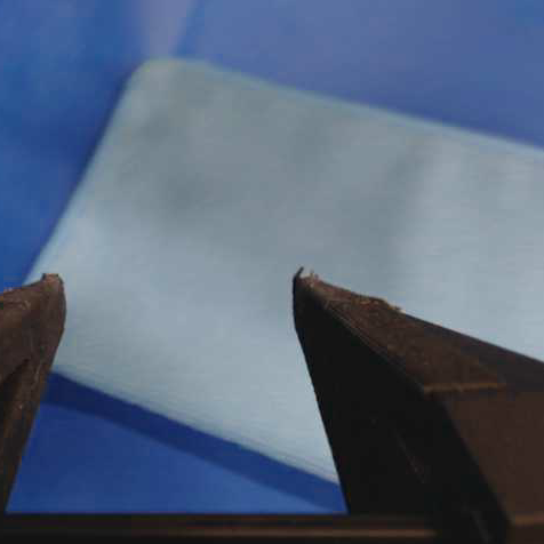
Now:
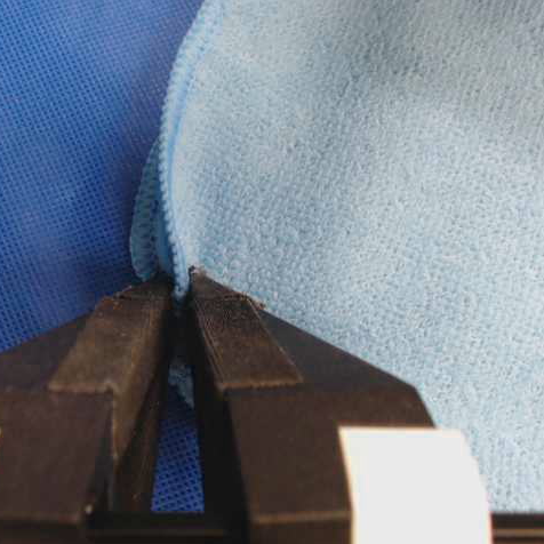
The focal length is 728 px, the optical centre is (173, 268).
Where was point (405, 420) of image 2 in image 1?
on the gripper
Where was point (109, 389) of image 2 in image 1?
on the gripper
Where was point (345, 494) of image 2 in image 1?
on the gripper
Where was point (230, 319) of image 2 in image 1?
on the gripper
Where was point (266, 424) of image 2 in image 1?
on the gripper
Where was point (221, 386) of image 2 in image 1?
on the gripper
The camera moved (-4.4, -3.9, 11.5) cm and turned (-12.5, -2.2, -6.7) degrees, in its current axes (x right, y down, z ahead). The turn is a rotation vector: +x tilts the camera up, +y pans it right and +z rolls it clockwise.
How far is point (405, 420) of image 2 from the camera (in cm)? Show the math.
Match in image 1: it moves with the camera, so can't triangulate
Depth by eye: about 8.3 cm
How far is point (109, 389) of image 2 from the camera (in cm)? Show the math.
Match in image 1: it moves with the camera, so can't triangulate
Depth by eye: about 8.8 cm
